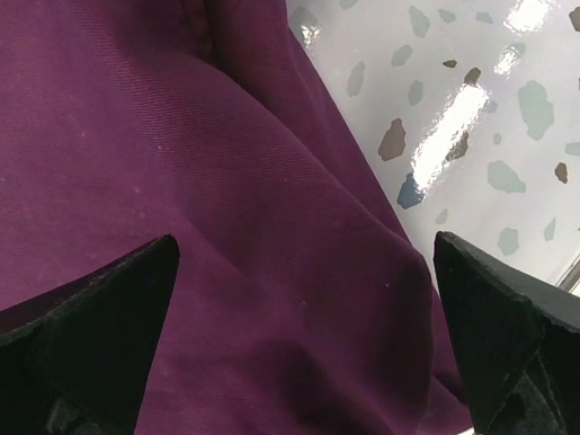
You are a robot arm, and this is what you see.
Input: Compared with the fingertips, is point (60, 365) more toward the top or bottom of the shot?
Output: bottom
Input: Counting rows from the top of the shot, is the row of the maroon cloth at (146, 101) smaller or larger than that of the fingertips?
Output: smaller
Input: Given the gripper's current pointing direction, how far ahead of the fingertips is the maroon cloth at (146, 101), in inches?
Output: 0.8 inches
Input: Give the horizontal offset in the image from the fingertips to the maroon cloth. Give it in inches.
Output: 1.8 inches to the left
